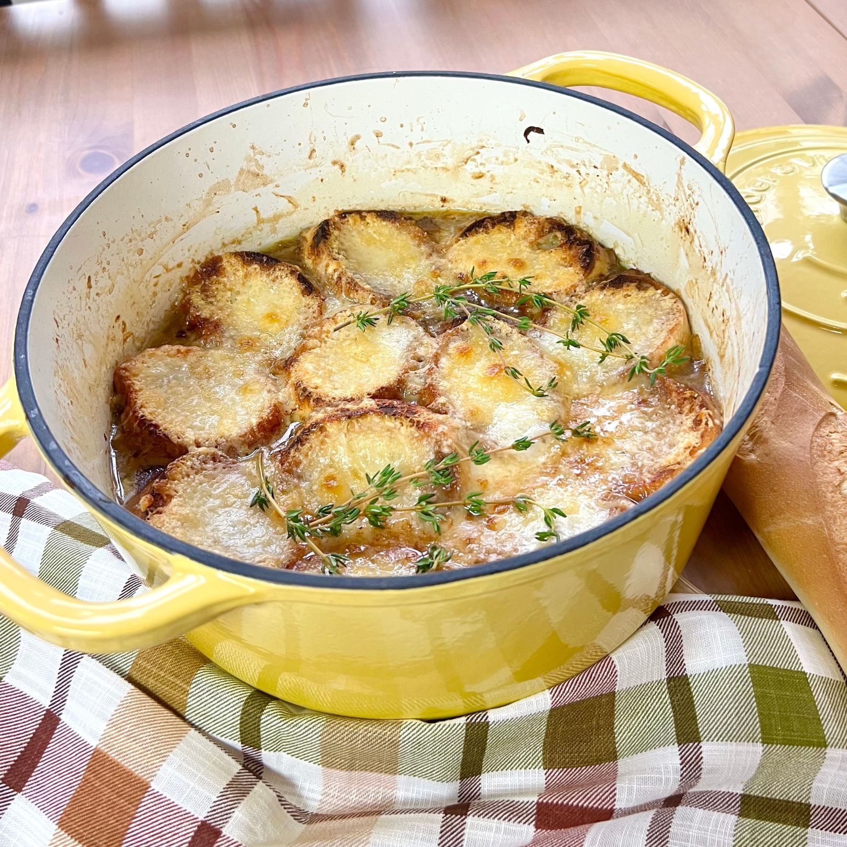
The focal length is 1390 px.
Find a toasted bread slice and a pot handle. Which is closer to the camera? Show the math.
Toasted bread slice: pixel (363, 456), depth ≈ 48.2 cm
Pot handle: pixel (645, 89), depth ≈ 53.5 cm
Depths: 48.2 < 53.5
Answer: toasted bread slice
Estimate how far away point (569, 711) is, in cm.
46.4
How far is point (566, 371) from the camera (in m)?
0.517
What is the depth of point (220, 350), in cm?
53.7
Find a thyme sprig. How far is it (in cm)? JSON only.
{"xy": [423, 507], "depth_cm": 45.0}
